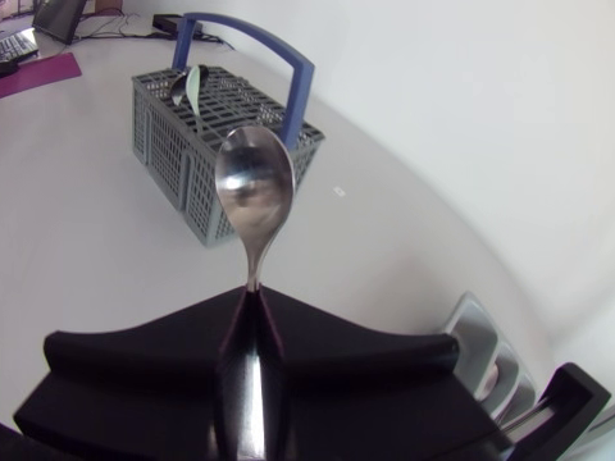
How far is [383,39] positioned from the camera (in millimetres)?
563

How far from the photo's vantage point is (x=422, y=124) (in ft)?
1.972

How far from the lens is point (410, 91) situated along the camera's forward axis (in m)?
0.584

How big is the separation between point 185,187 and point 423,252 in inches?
14.83

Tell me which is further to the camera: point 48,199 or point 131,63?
point 131,63

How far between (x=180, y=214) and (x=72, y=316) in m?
0.178

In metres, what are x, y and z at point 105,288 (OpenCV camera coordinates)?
(-0.192, 0.060, 0.230)

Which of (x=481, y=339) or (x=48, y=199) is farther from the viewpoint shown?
(x=481, y=339)

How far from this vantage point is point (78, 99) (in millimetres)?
398

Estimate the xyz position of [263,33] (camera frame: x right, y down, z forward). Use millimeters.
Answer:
(-34, -181, 223)

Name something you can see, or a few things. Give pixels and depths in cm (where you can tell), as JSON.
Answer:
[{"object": "tray", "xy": [486, 359], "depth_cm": 29.1}, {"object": "spoon", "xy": [253, 186]}, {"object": "basket", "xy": [205, 128], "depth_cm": 25.4}]

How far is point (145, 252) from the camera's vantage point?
0.900ft

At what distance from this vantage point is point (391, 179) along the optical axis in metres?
0.580

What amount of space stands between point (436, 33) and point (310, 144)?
46.8 centimetres

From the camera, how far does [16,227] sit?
0.688 feet

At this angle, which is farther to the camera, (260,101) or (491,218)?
(491,218)

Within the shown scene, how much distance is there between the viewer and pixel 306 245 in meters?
0.373

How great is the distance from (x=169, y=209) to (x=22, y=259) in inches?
7.61
